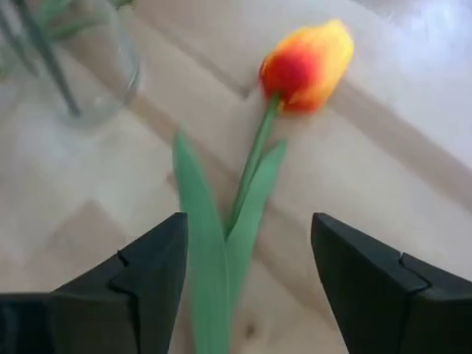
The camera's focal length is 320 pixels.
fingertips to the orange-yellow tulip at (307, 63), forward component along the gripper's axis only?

50 millimeters forward.

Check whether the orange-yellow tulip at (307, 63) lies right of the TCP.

Yes.

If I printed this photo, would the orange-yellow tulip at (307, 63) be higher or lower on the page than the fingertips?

Higher.

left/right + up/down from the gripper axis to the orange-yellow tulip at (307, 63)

24 millimeters right, then 52 millimeters up.

